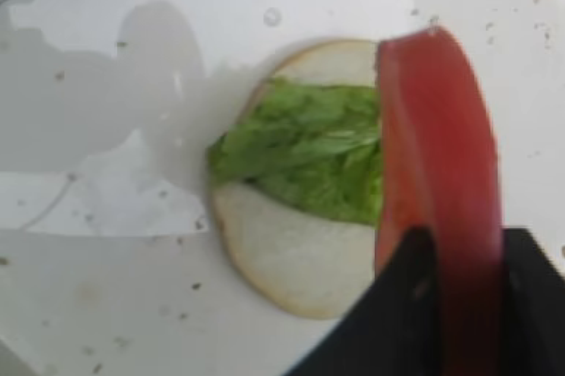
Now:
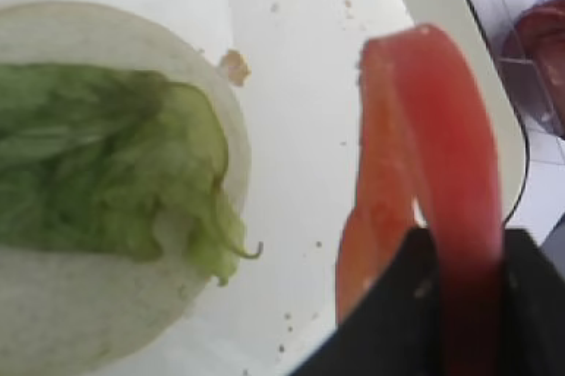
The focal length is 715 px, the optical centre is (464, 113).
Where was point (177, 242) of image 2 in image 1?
hidden
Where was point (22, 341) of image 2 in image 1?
[313, 285]
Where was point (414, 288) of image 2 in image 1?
on the gripper
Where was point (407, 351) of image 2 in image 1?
on the gripper
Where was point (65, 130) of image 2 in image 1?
[352, 134]
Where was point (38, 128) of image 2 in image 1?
[337, 131]
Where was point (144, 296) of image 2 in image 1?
hidden
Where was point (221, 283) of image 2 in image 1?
hidden
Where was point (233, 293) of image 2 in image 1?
hidden
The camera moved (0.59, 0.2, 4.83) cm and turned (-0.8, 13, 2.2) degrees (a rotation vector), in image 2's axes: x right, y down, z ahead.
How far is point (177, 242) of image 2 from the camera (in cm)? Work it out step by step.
In image 1: hidden, so can't triangulate
Depth ≈ 19.3 cm
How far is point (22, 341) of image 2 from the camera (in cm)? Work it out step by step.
In image 1: (313, 285)
Lens distortion: small
Corrected for the turn = (313, 285) rotated by (0.8, -13, -2.2) degrees = (140, 297)
Parallax in x = 140 − 22 = 118 px
Pixels from centre = 140 − 464 = -324 px
Depth = (focal length × move right − pixels from centre × move ahead) ÷ parallax = (715 × 0.59 − (-324) × 4.83) ÷ 118 = (421.85 − (-1564.92)) ÷ 118 = 1986.77 ÷ 118 = 16.8 cm
